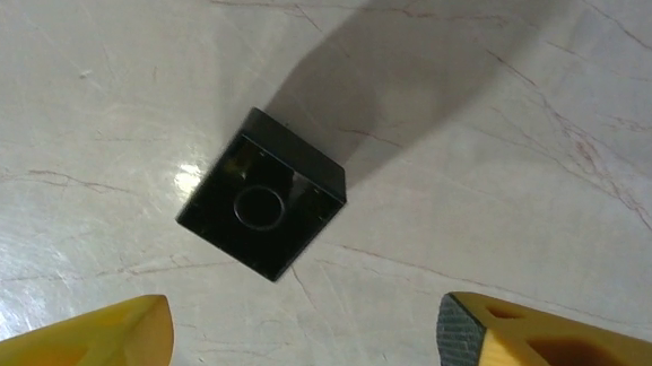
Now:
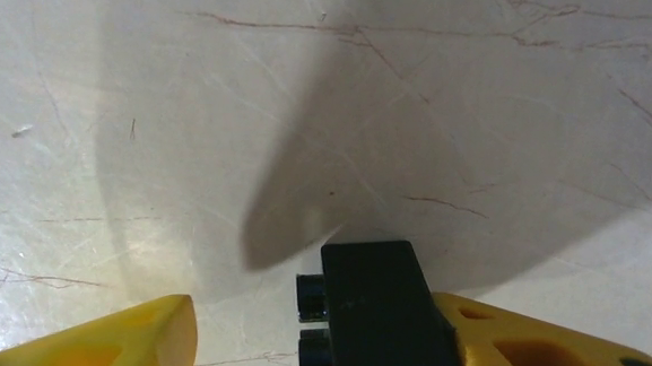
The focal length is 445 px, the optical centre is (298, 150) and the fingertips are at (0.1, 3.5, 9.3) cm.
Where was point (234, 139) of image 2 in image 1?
[219, 82]
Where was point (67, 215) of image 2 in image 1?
[110, 135]
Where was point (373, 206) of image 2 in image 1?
[317, 135]
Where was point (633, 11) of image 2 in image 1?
out of view
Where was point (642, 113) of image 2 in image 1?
[506, 67]
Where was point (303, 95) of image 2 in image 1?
[263, 51]
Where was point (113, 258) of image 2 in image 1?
[138, 170]
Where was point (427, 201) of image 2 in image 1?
[356, 133]
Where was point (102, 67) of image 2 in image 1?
[136, 31]
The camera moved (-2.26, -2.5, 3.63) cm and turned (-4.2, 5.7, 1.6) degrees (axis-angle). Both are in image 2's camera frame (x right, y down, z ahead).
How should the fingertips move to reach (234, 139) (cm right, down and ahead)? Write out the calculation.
Same point in image 1: (219, 82)
Lens distortion: small
Without the rotation = (219, 82) rotated by (4.2, -5.7, -1.6) degrees = (168, 49)
Shift in y = 49 - 139 = -90 px
Pixels from centre = 49 - 150 = -101 px
Depth = (focal length * move down - pixels from centre * move ahead) / shift = (445 * (-2.5) - (-101) * 3.63) / (-90) = (-1112.5 - (-366.63)) / (-90) = -745.87 / (-90) = 8.3 cm
Right of the camera = (x - centre x) * depth / focal length = (234 - 298) * 8.3 / 445 = -1.2 cm
Down from the camera = (y - centre y) * depth / focal length = (139 - 150) * 8.3 / 445 = -0.2 cm
Offset = (right, down, depth) - fingertips = (-1.2, -0.2, 8.3) - (0.1, 3.5, 9.3) = (-1.3, -3.7, -1.0) cm
Between the fingers? no
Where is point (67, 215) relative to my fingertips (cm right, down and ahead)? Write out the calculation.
Same point in image 1: (110, 135)
Lens distortion: small
Without the rotation = (110, 135) rotated by (4.2, -5.7, -1.6) degrees = (53, 107)
Shift in y = 107 - 215 = -108 px
Pixels from centre = 107 - 150 = -43 px
Depth = (focal length * move down - pixels from centre * move ahead) / shift = (445 * (-2.5) - (-43) * 3.63) / (-108) = (-1112.5 - (-156.09)) / (-108) = -956.41 / (-108) = 8.9 cm
Right of the camera = (x - centre x) * depth / focal length = (67 - 298) * 8.9 / 445 = -4.6 cm
Down from the camera = (y - centre y) * depth / focal length = (215 - 150) * 8.9 / 445 = 1.3 cm
Offset = (right, down, depth) - fingertips = (-4.6, 1.3, 8.9) - (0.1, 3.5, 9.3) = (-4.7, -2.2, -0.4) cm
Between the fingers? no
